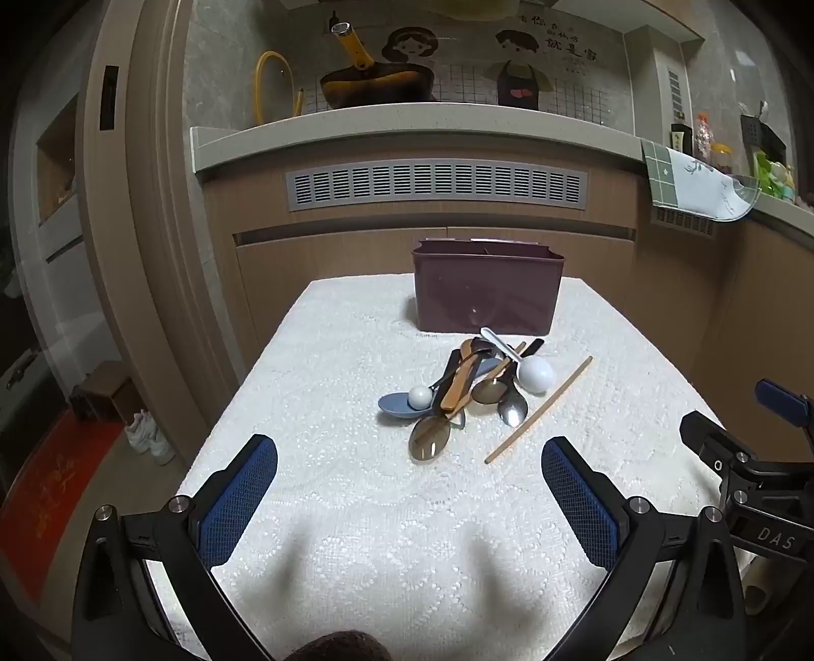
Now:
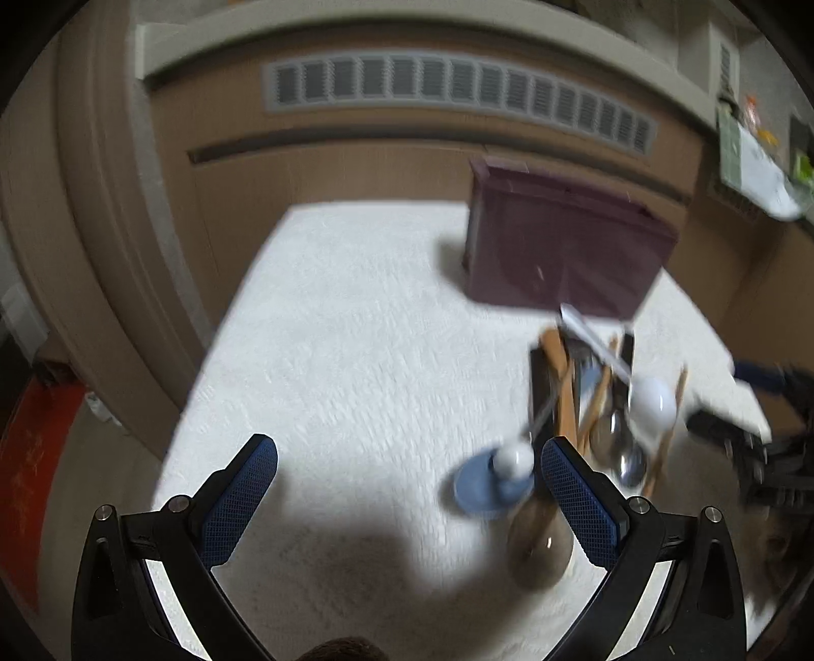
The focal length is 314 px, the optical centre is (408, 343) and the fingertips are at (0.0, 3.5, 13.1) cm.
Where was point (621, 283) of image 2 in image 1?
[533, 307]
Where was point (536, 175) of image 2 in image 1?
[458, 240]
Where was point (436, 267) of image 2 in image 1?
[402, 312]
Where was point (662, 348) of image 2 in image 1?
[572, 347]
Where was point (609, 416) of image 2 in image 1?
[502, 383]
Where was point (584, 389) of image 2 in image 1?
[482, 368]
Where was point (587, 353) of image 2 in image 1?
[494, 350]
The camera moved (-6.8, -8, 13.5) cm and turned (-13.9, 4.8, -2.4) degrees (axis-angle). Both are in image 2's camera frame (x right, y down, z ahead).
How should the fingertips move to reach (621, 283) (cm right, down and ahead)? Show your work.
Match in image 1: (533, 307)
Lens distortion: too large to triangulate
Depth ≈ 21.6 cm
Right of the camera ≈ 18.0 cm
Down from the camera ≈ -5.0 cm
Offset = (right, down, depth) − fingertips = (18.0, -5.0, 21.6) − (0.0, 3.5, 13.1) = (18.0, -8.5, 8.5) cm
Between the fingers? no
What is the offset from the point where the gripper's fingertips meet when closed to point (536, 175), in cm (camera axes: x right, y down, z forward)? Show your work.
Match in image 1: (458, 240)
Lens distortion: too large to triangulate
Depth ≈ 23.0 cm
Right of the camera ≈ 11.3 cm
Down from the camera ≈ -14.8 cm
Offset = (right, down, depth) − fingertips = (11.3, -14.8, 23.0) − (0.0, 3.5, 13.1) = (11.3, -18.3, 9.9) cm
Between the fingers? no
